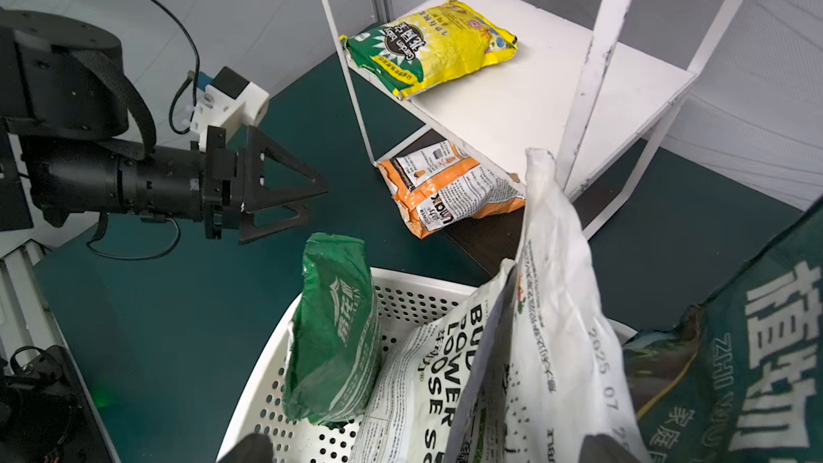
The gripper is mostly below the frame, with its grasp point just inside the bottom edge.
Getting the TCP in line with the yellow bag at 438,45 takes 1 in to the right and 4 in up.
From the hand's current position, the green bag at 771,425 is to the right.
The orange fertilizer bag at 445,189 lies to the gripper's right.
